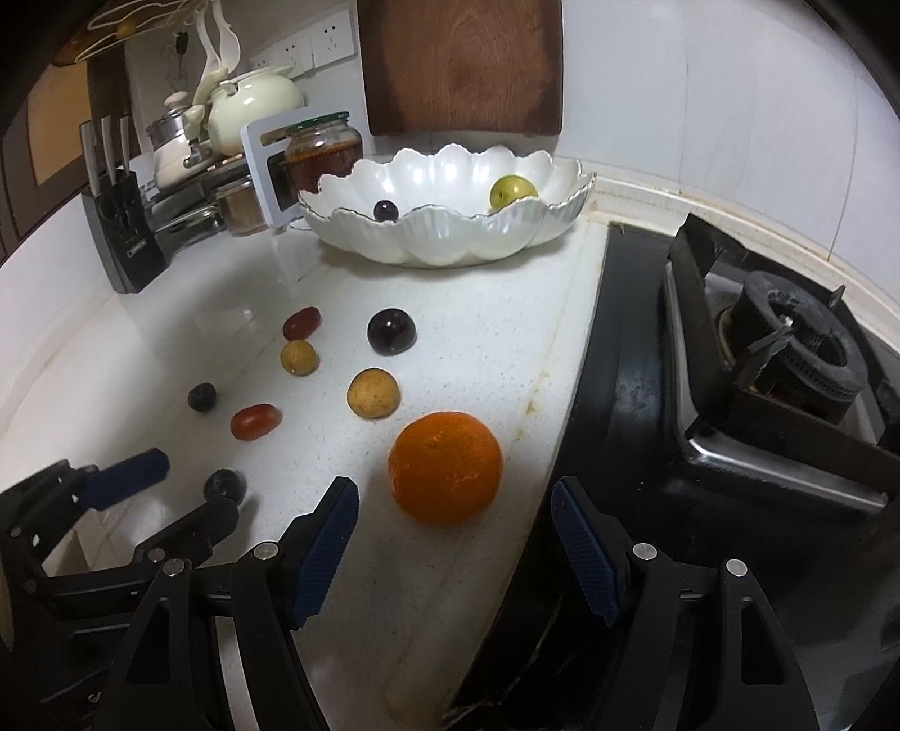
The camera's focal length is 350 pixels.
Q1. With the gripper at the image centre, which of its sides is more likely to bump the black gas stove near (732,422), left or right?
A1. right

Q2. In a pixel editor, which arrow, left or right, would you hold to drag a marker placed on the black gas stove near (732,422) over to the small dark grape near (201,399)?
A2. left

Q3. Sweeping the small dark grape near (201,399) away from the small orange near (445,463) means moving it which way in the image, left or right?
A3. left

